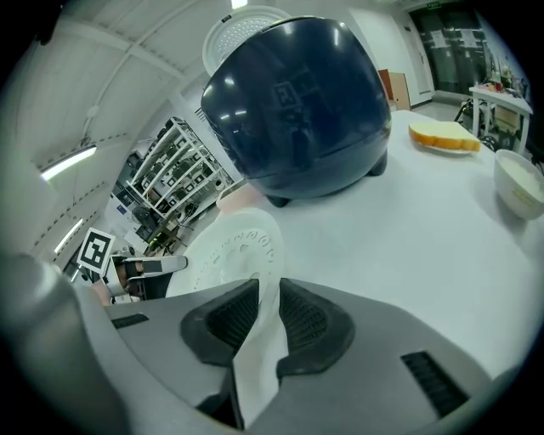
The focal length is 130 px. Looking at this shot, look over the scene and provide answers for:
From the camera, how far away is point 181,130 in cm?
187.1

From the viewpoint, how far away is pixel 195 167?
248.0 cm

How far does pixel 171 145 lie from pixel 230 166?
4.639 ft

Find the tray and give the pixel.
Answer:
(234, 251)

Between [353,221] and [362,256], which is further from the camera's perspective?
[353,221]

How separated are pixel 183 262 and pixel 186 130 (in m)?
2.98

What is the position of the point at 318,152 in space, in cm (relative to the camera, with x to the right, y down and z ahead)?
(4.9, -6.3, 11.7)

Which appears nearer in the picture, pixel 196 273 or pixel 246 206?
pixel 196 273

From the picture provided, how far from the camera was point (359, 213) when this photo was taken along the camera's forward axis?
0.15m

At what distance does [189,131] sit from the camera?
7.117ft

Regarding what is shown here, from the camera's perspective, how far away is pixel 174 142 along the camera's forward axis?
83.18 inches

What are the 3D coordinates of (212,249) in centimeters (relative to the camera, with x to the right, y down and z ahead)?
(-10.3, 6.3, 21.8)

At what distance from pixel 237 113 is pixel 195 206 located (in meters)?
3.52

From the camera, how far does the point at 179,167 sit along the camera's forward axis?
7.781 ft

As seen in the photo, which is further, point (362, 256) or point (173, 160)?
point (173, 160)

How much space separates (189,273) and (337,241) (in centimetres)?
23.7

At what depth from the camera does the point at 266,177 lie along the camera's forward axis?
0.17 metres

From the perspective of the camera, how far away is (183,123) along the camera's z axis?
6.589ft
